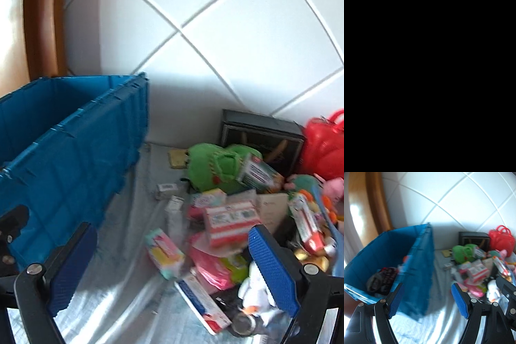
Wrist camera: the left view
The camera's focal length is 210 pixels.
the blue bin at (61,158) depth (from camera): 0.272 meters
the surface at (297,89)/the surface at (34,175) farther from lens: The surface at (297,89)
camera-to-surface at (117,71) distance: 0.710 meters
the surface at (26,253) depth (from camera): 0.218 meters
